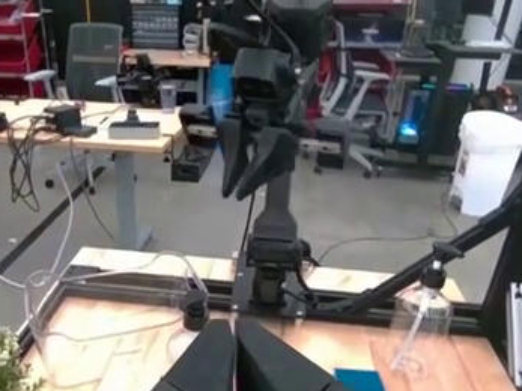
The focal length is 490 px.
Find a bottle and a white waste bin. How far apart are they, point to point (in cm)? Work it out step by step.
Bottle: at (421, 318), depth: about 68.5 cm
White waste bin: at (495, 134), depth: about 297.7 cm
Offset across the image: about 177.6 cm
Depth offset = 297.7 - 68.5 = 229.2 cm
Total distance = sqrt(offset across the image^2 + depth offset^2) = sqrt(177.6^2 + 229.2^2) = 290.0 cm
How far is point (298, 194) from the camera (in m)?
3.51
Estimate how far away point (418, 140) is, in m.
3.73
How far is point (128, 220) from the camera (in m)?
2.75
